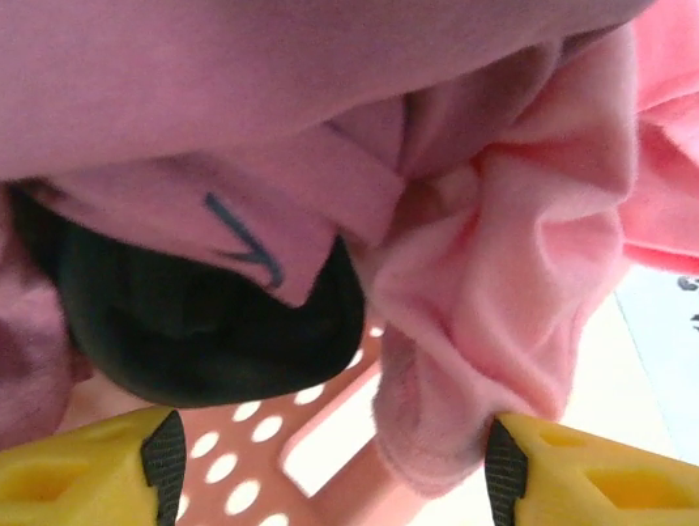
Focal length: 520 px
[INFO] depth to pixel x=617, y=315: 27.7 cm
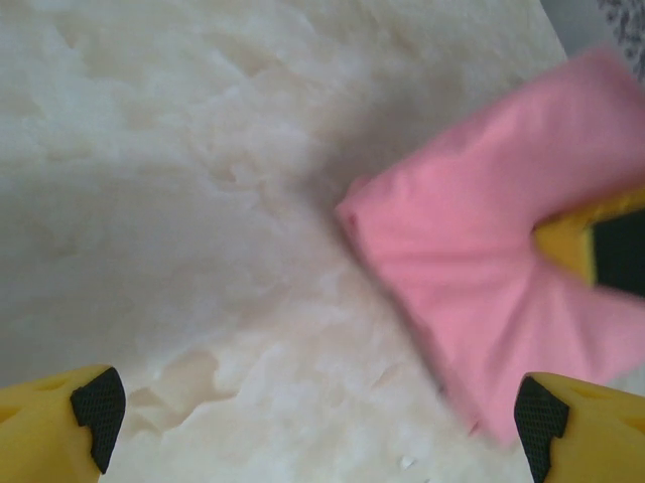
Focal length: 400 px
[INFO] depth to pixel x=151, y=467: 15.7 cm
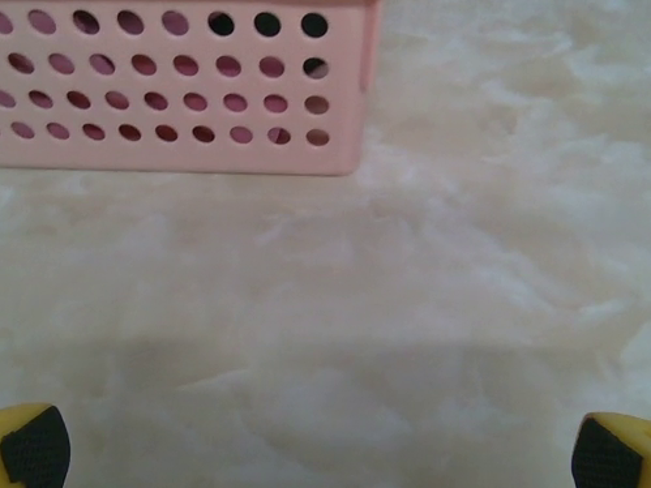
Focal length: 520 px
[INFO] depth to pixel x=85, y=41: 16.4 cm
